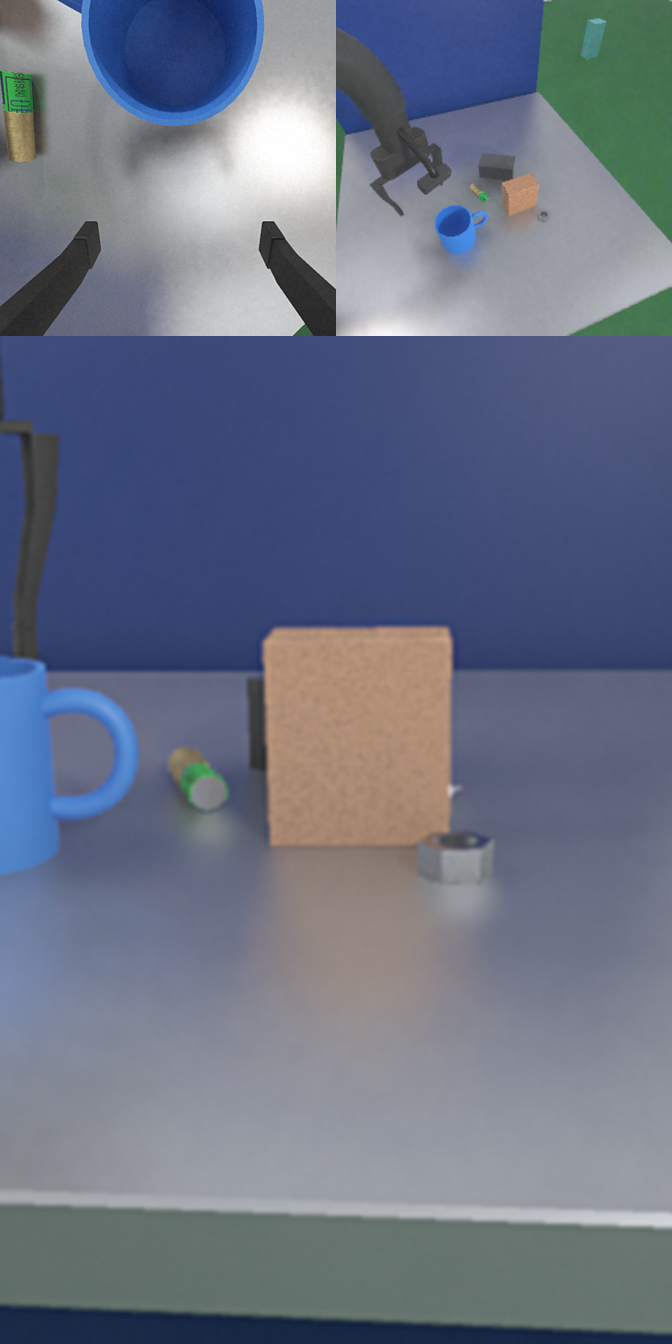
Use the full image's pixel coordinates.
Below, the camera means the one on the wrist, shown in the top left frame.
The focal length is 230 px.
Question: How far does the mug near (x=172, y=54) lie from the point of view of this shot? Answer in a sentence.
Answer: In camera coordinates, the mug near (x=172, y=54) has a depth of 6.7 inches.

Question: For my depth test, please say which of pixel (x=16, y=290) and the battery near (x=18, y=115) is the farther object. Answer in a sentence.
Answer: Measured from the camera, the farther of pixel (x=16, y=290) and the battery near (x=18, y=115) is pixel (x=16, y=290).

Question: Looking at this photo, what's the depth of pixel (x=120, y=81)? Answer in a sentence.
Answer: Pixel (x=120, y=81) sits 5.3 inches from the camera.

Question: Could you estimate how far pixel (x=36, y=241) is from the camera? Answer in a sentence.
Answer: In camera coordinates, pixel (x=36, y=241) has a depth of 9.3 inches.

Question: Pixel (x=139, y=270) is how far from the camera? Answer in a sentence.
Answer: The depth at pixel (x=139, y=270) is 9.6 inches.

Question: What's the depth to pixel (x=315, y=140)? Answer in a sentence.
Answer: Measured from the camera, pixel (x=315, y=140) is 7.5 inches away.

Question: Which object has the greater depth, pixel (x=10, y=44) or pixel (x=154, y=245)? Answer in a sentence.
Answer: Depth comparison of pixel (x=10, y=44) and pixel (x=154, y=245): the farther is pixel (x=154, y=245).

